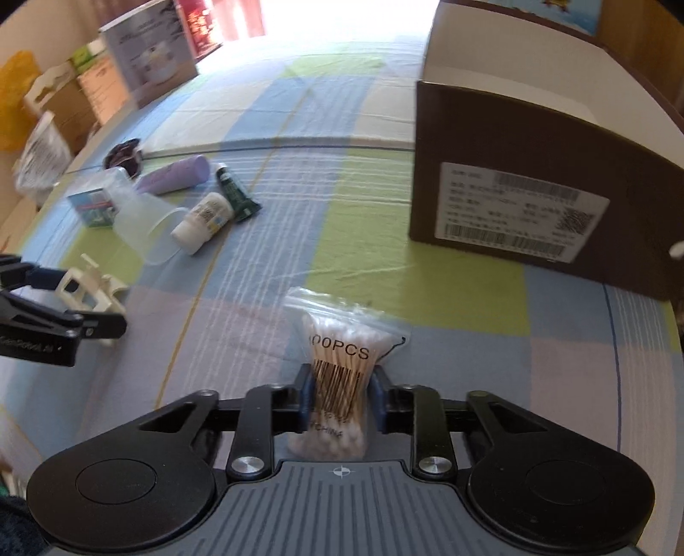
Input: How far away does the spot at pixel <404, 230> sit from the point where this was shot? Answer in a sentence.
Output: The camera sees the spot at pixel <404, 230> at a depth of 8.8 inches.
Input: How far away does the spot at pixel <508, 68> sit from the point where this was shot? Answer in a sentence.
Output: The camera sees the spot at pixel <508, 68> at a depth of 12.3 inches.
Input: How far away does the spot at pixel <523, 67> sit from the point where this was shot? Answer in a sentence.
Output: The camera sees the spot at pixel <523, 67> at a depth of 11.8 inches.
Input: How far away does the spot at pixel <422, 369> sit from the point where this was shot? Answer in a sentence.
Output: The camera sees the spot at pixel <422, 369> at a depth of 6.8 inches.
